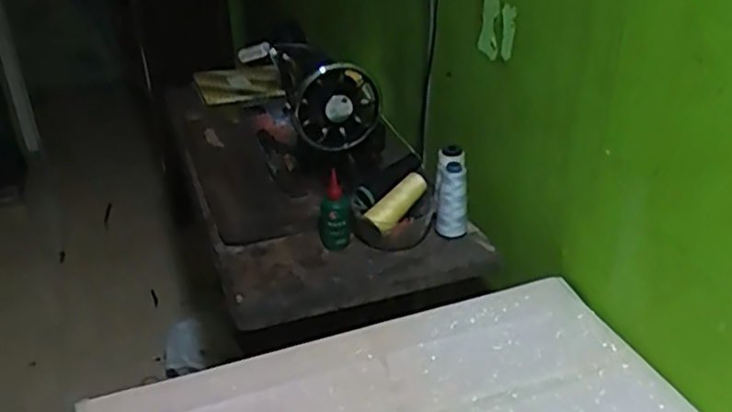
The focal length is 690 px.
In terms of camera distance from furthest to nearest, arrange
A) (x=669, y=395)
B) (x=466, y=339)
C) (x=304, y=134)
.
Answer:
(x=304, y=134) > (x=466, y=339) > (x=669, y=395)

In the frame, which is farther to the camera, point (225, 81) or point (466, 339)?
point (225, 81)

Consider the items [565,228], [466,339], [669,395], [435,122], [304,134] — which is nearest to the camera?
[669,395]

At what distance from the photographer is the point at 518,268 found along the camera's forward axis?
3.287ft

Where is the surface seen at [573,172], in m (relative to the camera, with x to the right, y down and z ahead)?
(0.270, -0.044, 0.903)

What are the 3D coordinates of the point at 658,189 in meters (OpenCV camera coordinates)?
(0.323, -0.018, 0.765)

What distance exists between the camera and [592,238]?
908mm

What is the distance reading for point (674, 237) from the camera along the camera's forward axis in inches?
29.56

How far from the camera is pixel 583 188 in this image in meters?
0.887

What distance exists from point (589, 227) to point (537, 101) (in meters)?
0.197

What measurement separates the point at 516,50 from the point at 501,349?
1.458ft

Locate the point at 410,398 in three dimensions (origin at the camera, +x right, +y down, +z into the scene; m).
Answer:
(0.049, 0.214, 0.770)

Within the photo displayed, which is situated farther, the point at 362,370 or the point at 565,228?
the point at 565,228

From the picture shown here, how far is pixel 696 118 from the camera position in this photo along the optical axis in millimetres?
683

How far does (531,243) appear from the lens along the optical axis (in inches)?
39.22

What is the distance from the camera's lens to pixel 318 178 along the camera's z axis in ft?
3.779

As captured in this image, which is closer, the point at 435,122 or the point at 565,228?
the point at 565,228

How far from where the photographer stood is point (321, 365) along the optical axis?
2.631 feet

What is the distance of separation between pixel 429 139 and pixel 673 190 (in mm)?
563

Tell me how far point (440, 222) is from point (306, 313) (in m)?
0.257

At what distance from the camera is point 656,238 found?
0.790 metres

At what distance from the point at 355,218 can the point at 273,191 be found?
9.38 inches

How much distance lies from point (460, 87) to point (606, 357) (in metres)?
0.534
